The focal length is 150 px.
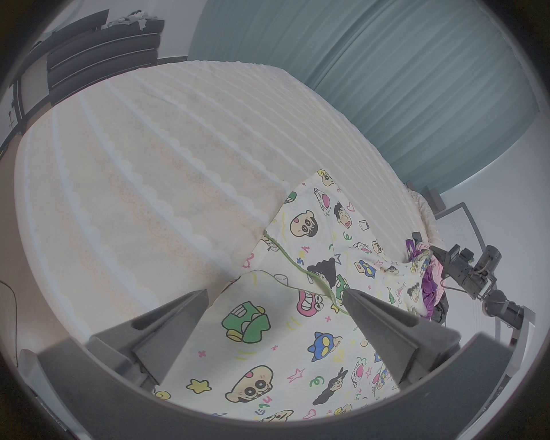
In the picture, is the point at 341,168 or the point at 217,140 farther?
the point at 341,168

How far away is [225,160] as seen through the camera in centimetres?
20.8

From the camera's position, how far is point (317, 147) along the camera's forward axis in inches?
14.92

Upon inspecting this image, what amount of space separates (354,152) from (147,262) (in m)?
0.720

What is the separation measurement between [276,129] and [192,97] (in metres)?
0.202

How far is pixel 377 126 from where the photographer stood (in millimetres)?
1010

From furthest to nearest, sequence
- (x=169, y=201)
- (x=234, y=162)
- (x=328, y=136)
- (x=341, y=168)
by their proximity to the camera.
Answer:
(x=328, y=136)
(x=341, y=168)
(x=234, y=162)
(x=169, y=201)

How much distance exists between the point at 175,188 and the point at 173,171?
2.7 centimetres

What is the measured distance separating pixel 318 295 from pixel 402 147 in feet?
5.233

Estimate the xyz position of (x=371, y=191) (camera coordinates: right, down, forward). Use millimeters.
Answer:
(337, -99, 456)

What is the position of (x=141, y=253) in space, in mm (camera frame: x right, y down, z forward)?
(-128, 32, 112)

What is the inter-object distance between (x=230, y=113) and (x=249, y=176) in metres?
0.178

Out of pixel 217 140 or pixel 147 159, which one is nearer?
pixel 147 159

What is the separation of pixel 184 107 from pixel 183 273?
29.4cm

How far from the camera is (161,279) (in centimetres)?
11.4

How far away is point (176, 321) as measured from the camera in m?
0.055

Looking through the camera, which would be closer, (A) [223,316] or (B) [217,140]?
(A) [223,316]

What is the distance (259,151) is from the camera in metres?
0.254

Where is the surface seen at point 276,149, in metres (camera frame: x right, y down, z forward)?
(0.003, -0.142, 0.280)

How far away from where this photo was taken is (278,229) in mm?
194

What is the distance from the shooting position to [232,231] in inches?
6.68

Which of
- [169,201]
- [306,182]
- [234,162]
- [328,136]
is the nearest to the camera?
[169,201]

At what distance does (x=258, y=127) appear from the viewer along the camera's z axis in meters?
0.287
